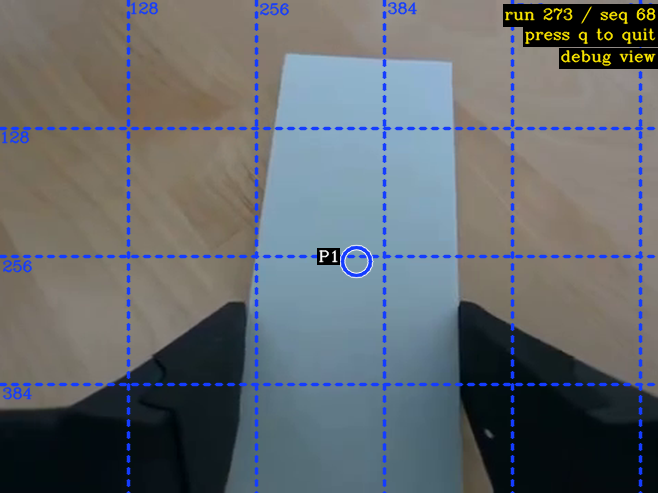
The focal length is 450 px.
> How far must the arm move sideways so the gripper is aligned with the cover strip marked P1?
0.4 cm to the right
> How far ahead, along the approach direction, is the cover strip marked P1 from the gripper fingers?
approx. 0.6 cm
